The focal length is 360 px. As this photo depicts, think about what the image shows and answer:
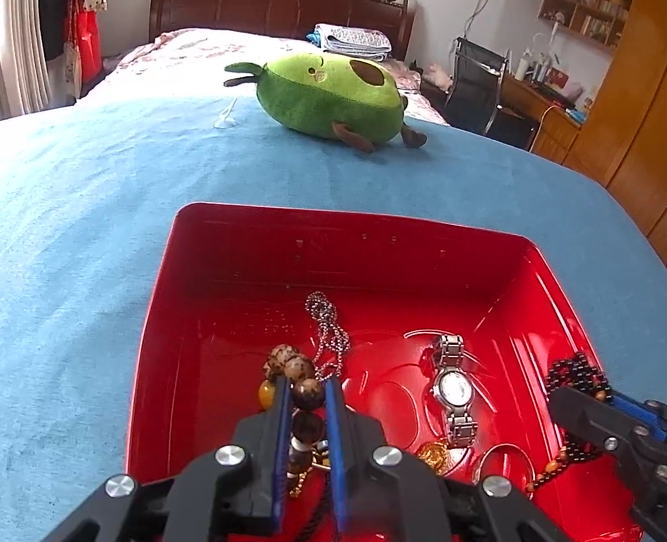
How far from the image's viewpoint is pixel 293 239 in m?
0.220

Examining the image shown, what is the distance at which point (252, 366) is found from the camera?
20.2 centimetres

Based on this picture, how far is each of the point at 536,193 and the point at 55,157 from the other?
64.6 cm

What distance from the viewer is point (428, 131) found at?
518mm

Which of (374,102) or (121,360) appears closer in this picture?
(121,360)

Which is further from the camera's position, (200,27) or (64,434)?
(200,27)

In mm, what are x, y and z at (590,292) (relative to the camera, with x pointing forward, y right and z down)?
(339, 299, 17)

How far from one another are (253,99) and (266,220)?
35.3cm

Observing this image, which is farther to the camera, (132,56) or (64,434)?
(132,56)

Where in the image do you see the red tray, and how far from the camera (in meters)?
(526, 250), 0.247 meters

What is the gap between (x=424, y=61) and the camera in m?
2.351

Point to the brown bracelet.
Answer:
[301,380]

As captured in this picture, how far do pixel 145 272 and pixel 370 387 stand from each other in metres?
0.172

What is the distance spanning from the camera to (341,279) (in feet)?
0.822

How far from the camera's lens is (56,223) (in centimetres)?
24.5

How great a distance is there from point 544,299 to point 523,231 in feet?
0.582

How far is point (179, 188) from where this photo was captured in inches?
11.88

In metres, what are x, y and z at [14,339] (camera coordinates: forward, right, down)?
(0.167, -0.214, 0.041)

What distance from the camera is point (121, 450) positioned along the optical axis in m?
0.146
